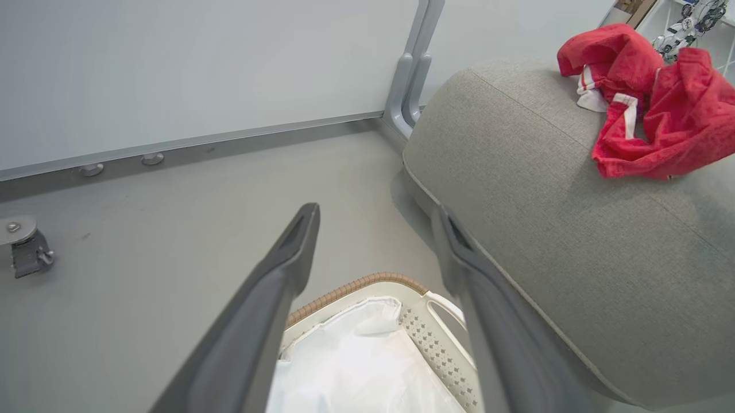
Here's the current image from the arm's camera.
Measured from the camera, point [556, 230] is 352mm away.
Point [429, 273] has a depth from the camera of 503mm.
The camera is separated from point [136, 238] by 397mm.
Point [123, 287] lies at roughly 352mm from the camera.
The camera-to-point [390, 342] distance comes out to 374mm.
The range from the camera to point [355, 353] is 355mm.
